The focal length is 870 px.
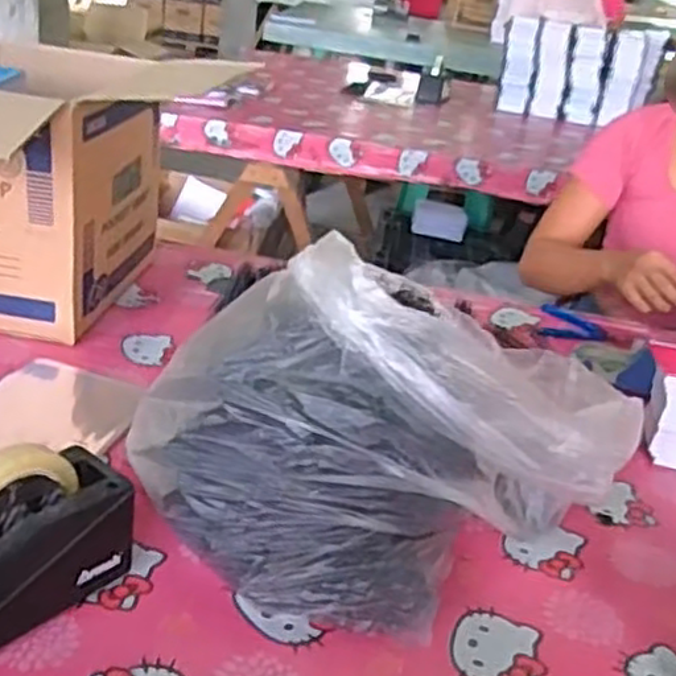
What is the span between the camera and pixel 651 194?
1395 mm

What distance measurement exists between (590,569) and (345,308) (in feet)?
1.15

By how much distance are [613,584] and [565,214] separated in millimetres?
816

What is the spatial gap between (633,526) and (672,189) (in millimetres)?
696

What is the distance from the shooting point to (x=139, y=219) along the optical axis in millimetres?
1201

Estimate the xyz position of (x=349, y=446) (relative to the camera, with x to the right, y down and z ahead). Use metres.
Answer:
(0.009, 0.087, 0.691)

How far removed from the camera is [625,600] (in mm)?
782

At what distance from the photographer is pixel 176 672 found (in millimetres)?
639

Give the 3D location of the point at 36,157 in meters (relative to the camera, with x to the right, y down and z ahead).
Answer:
(-0.340, -0.203, 0.961)

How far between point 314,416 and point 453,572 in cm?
20.8

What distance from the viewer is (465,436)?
70.4cm

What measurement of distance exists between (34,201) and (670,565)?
0.78 metres

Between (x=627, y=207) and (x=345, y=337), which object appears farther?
(x=627, y=207)

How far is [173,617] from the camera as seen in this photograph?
2.252 ft

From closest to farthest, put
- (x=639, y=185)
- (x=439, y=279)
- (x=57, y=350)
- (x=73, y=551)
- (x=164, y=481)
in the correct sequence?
(x=73, y=551) < (x=164, y=481) < (x=57, y=350) < (x=639, y=185) < (x=439, y=279)

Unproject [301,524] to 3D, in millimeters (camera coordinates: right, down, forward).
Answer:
(-29, 147, 686)

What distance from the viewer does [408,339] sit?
0.69 metres

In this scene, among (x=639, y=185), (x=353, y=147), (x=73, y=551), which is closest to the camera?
(x=73, y=551)

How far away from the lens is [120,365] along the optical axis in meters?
1.06

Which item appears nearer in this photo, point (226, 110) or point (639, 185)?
point (639, 185)

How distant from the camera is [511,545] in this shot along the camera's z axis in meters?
0.83

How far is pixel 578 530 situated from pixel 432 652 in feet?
0.82

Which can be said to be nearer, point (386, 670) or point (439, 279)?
point (386, 670)
